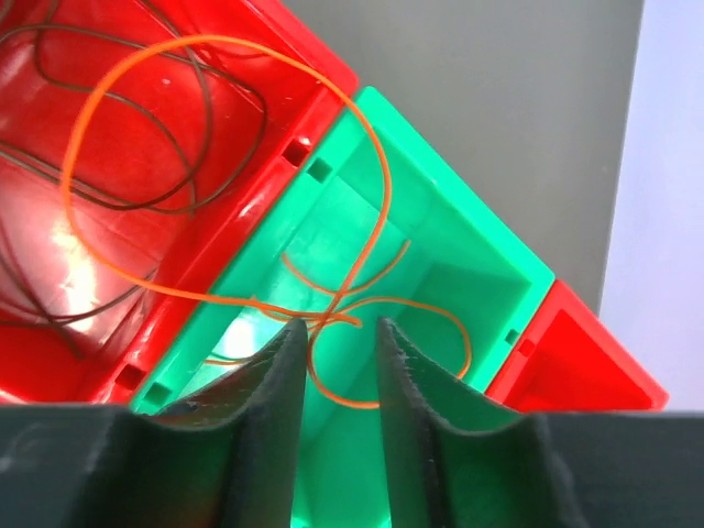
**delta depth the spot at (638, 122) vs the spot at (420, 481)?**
255mm.

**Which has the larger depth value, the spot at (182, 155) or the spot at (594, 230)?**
The spot at (594, 230).

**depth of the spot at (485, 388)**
188mm.

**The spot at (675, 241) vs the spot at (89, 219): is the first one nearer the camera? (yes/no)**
No.

